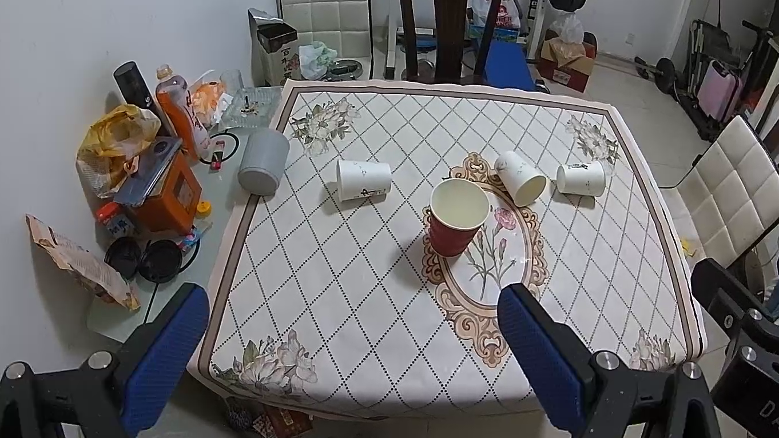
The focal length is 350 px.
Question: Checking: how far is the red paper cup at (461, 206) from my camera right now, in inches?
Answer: Roughly 19.5 inches from the viewpoint.

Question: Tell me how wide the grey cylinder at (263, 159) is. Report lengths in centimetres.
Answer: About 8.1 centimetres, judging by the image.

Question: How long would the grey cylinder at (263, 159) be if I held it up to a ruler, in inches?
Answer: Approximately 5.0 inches.

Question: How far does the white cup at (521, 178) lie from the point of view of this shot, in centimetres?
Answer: The camera is 57.0 centimetres from the white cup at (521, 178).

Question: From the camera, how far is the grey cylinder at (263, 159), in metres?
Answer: The grey cylinder at (263, 159) sits about 0.626 metres away.

